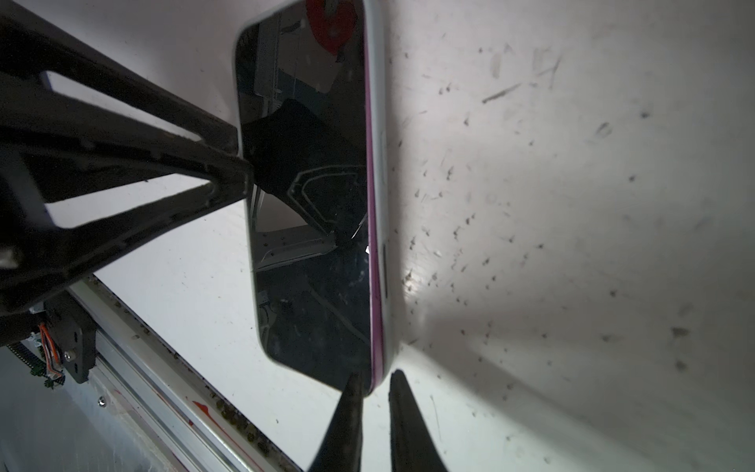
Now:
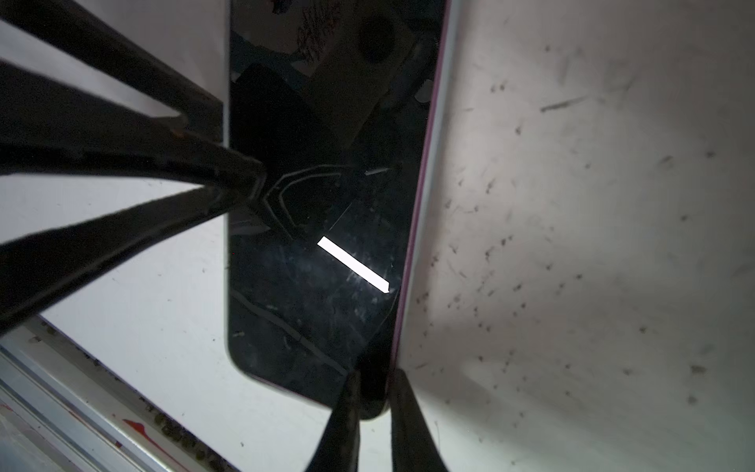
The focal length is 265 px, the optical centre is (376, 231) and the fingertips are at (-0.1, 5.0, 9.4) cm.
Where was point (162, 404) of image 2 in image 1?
[220, 389]
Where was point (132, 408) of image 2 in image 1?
[199, 393]
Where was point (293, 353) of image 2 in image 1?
[301, 338]
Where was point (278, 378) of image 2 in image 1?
[295, 363]
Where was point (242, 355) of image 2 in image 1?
[269, 344]
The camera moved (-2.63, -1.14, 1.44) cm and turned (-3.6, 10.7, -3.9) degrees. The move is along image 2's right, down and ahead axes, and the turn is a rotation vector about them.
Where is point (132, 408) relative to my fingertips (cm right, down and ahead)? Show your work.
Match in image 1: (199, 393)
Lens distortion: small, but non-square pixels can throw off triangulation
Depth by eye ≈ 16.9 cm
Right of the camera ≈ -15.6 cm
Down from the camera ≈ 10.6 cm
Offset = (right, down, depth) - fingertips = (-15.6, 10.6, 16.9) - (-0.1, 5.0, 9.4) = (-15.5, 5.6, 7.5) cm
Would the fingertips close on that exact spot? no
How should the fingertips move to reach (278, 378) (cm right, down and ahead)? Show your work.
Match in image 1: (295, 363)
Lens distortion: small
With the camera's turn undone = (295, 363) rotated by (3.6, -10.7, 3.9) degrees = (231, 345)
Disparity in x = 231 - 278 = -47 px
Pixels from centre = 231 - 376 = -145 px
Depth = (focal length · move right - pixels from centre · move ahead) / disparity = (265 · (-2.63) - (-145) · 1.44) / (-47) = (-696.95 - (-208.8)) / (-47) = -488.15 / (-47) = 10.4 cm
Right of the camera ≈ -3.9 cm
Down from the camera ≈ 5.4 cm
Offset = (right, down, depth) - fingertips = (-3.9, 5.4, 10.4) - (-0.1, 5.0, 9.4) = (-3.8, 0.4, 1.0) cm
Would the fingertips close on that exact spot? maybe
